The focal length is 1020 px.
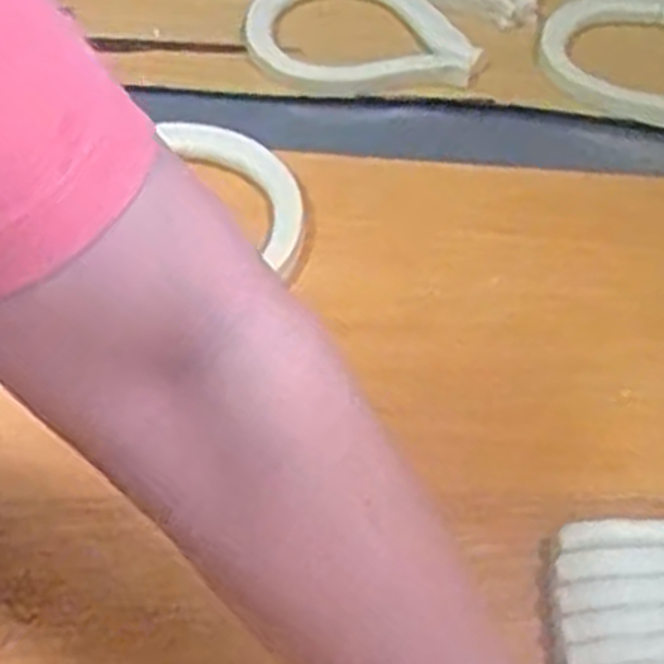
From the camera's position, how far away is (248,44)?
2.528 ft

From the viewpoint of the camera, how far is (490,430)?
578mm

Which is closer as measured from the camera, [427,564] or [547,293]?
[427,564]

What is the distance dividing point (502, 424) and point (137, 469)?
0.320 metres

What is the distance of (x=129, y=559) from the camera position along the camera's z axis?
0.498 metres

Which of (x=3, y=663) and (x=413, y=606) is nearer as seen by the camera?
(x=413, y=606)

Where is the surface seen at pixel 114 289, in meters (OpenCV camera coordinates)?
(-0.057, -0.011, 0.274)

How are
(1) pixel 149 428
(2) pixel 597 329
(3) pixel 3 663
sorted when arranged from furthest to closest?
1. (2) pixel 597 329
2. (3) pixel 3 663
3. (1) pixel 149 428

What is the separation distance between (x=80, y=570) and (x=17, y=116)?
0.304 meters

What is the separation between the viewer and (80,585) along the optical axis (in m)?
0.487

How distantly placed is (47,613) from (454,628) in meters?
0.243

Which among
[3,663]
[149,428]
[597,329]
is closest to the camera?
[149,428]

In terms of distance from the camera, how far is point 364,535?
11.86 inches

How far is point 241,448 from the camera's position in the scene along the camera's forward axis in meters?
0.292

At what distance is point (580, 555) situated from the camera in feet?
1.578

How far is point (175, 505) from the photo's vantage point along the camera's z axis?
0.994ft

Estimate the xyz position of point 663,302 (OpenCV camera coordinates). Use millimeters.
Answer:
(210, -18, 637)

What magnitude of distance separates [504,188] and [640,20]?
0.826 feet

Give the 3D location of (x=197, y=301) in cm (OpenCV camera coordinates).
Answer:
(-3.6, -0.8, 28.3)

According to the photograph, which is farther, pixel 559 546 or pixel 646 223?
pixel 646 223

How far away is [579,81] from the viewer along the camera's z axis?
29.55 inches

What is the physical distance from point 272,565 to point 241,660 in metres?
0.180

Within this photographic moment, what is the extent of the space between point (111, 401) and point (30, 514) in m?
0.252
